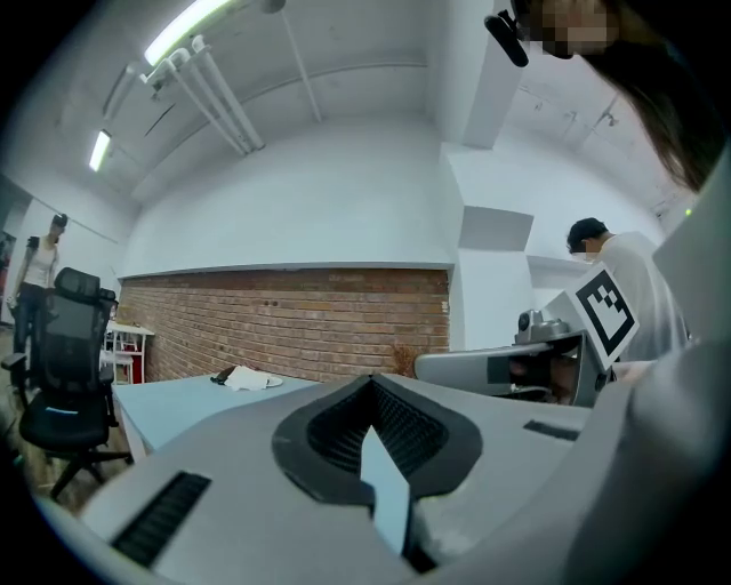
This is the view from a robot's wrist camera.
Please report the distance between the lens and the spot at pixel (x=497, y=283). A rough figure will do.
Approx. 728 mm.
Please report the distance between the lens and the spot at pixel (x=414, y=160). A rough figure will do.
Approx. 1039 mm.
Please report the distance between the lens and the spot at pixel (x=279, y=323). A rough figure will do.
Approx. 1005 mm.
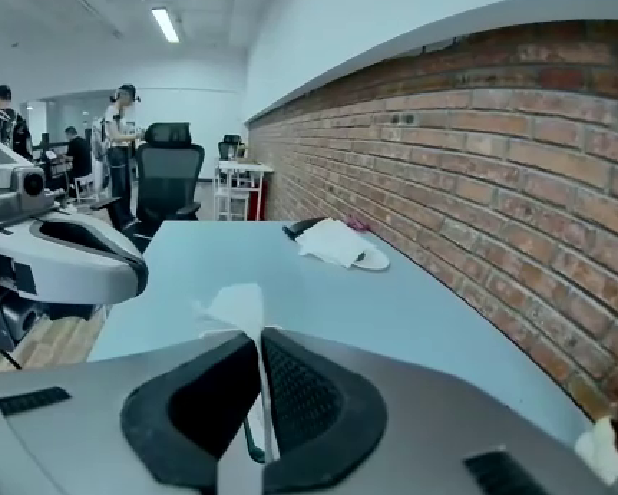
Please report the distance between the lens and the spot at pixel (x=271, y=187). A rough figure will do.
Approx. 2346 mm.
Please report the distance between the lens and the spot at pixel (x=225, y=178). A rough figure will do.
Approx. 2533 mm.
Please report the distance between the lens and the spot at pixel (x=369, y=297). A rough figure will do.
Approx. 500 mm.
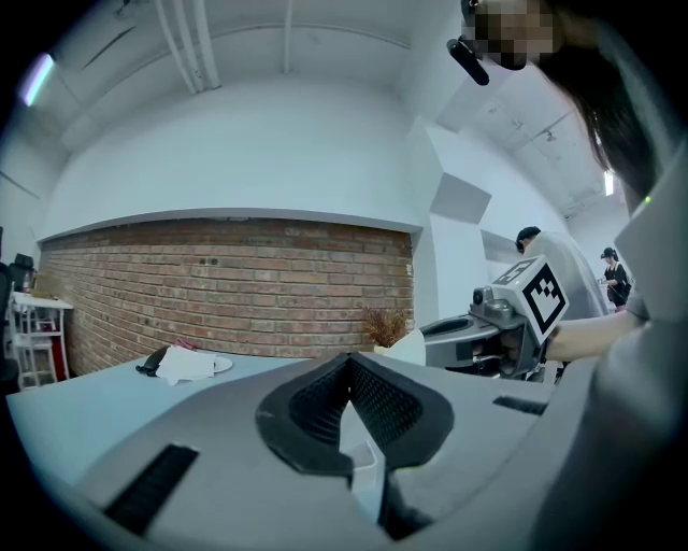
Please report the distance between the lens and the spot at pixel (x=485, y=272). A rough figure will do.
Approx. 780 mm.
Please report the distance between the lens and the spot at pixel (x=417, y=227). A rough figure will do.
Approx. 810 mm.
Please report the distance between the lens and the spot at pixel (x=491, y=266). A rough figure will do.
Approx. 1070 mm.
